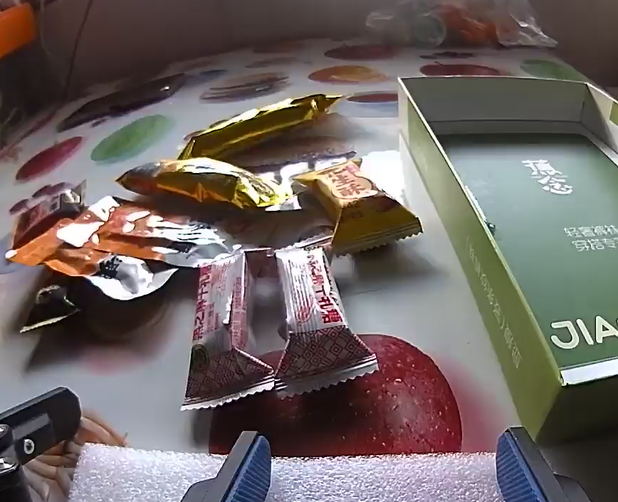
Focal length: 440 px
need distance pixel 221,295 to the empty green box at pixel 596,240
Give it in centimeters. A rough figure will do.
17 centimeters.

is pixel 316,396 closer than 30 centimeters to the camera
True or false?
True.

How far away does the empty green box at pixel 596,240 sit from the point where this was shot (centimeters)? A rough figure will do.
18 centimeters.

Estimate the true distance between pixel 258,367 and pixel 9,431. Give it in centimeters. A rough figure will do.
9 centimeters.

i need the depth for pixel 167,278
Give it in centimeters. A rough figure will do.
19 centimeters.

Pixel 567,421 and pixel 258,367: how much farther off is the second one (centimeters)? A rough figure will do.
4 centimeters.

